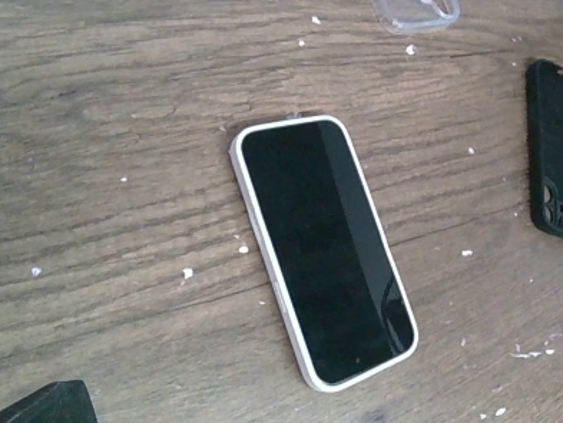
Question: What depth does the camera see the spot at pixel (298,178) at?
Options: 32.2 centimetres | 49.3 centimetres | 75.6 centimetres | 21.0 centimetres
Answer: 32.2 centimetres

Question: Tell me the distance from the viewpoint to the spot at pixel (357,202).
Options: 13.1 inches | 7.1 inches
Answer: 13.1 inches

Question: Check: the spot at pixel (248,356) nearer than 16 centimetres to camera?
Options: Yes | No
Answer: No

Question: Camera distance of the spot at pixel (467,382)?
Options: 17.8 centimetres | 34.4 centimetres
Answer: 34.4 centimetres

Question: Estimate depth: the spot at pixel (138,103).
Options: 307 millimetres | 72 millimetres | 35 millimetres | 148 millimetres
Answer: 307 millimetres

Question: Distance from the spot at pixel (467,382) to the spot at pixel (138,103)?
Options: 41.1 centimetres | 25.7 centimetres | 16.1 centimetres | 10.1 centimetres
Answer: 25.7 centimetres

